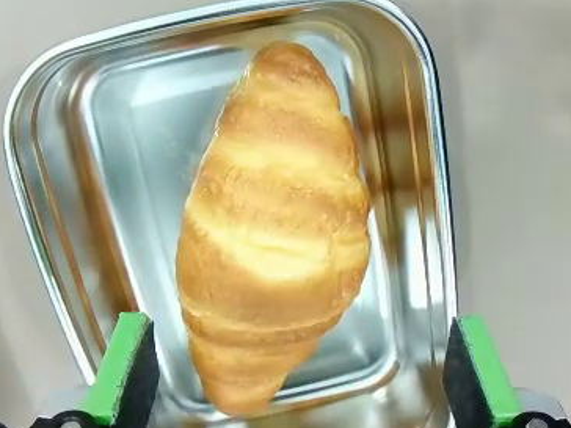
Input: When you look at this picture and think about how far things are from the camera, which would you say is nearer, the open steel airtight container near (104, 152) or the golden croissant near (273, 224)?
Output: golden croissant
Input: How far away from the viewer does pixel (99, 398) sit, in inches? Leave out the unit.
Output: 4.2
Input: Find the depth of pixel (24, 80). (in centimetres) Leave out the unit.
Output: 14.5
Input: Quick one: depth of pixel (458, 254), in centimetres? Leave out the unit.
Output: 24.3
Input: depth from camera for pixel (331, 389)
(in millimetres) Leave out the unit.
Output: 249
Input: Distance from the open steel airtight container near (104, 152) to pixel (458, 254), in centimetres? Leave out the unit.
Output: 15.5
